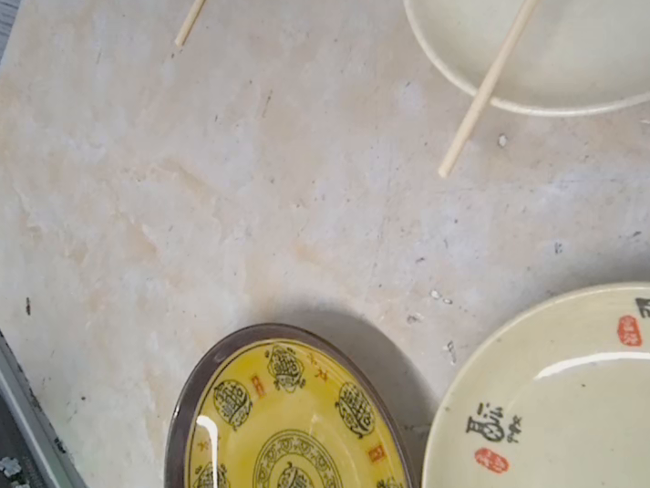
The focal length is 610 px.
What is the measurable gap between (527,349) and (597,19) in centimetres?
11.6

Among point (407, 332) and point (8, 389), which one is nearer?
point (407, 332)

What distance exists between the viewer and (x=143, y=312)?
0.375 meters

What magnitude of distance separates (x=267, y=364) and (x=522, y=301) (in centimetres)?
12.7

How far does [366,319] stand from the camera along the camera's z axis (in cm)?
28.2

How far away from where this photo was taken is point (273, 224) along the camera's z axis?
1.046ft

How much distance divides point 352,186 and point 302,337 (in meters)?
0.070

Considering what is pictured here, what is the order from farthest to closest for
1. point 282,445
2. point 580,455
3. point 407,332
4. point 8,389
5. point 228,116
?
point 8,389, point 228,116, point 282,445, point 407,332, point 580,455

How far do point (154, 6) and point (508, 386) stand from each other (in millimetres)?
306

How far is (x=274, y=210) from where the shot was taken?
0.318 m

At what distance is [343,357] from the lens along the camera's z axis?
270mm

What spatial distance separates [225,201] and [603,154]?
194mm

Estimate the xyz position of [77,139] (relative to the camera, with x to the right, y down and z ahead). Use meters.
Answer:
(-0.179, -0.070, 0.431)

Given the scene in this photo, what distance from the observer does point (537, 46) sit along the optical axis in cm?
23.9

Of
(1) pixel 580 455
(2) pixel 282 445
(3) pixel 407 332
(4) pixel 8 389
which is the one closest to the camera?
(1) pixel 580 455

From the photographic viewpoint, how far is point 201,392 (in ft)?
1.064

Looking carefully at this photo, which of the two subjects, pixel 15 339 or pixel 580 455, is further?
pixel 15 339

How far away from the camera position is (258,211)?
1.065 feet

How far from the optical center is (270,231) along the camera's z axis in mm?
320

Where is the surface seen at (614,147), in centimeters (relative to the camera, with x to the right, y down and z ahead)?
(10.4, -3.3, 22.6)

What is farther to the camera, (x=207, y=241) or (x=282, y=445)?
(x=207, y=241)

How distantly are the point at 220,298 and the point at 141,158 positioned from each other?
110 millimetres

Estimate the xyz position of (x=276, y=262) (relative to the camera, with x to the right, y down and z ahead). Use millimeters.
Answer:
(-26, 9, 315)
